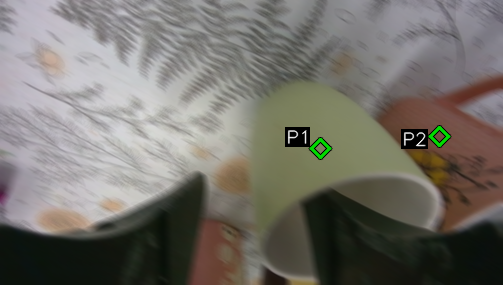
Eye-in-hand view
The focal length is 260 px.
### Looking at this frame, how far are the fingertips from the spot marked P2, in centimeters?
11.0 centimetres

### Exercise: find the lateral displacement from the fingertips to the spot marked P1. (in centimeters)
2.8 centimetres to the right

